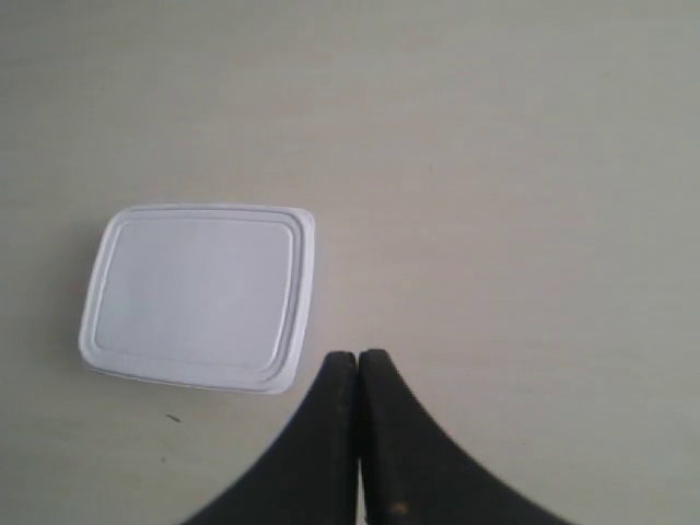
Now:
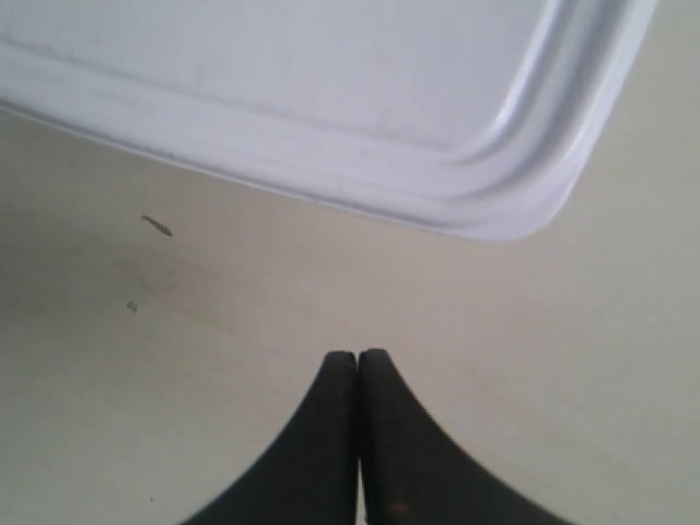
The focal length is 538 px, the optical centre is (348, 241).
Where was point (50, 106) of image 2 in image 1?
[140, 373]
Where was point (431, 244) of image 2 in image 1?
[285, 403]
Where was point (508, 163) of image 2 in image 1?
[275, 369]
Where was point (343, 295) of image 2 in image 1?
[254, 433]
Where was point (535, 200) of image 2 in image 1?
[283, 378]
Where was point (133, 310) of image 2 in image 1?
[163, 461]
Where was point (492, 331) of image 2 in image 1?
hidden
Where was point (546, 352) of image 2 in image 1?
hidden
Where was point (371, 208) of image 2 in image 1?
[241, 388]
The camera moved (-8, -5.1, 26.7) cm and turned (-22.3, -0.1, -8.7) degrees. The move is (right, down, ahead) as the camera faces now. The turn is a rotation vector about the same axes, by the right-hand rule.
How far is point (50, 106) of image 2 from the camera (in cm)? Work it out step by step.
Same point in image 1: (140, 373)
Lens distortion: small
Without the rotation = (140, 373) rotated by (22.3, 0.1, 8.7) degrees = (141, 128)
Disparity in x = 141 - 50 = 91 px
Pixels from centre = 141 - 348 = -207 px
Depth = (focal length × move right - pixels from centre × move ahead) / disparity = (538 × (-8) - (-207) × 26.7) / 91 = (-4304 - (-5526.9)) / 91 = 1222.9 / 91 = 13.4 cm
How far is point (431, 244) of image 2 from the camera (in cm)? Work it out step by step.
Same point in image 1: (285, 403)
Lens distortion: small
Without the rotation = (285, 403) rotated by (22.3, 0.1, 8.7) degrees = (281, 179)
Disparity in x = 281 - 431 = -150 px
Pixels from centre = 281 - 348 = -67 px
Depth = (focal length × move right - pixels from centre × move ahead) / disparity = (538 × (-8) - (-67) × 26.7) / (-150) = (-4304 - (-1788.9)) / (-150) = -2515.1 / (-150) = 16.8 cm
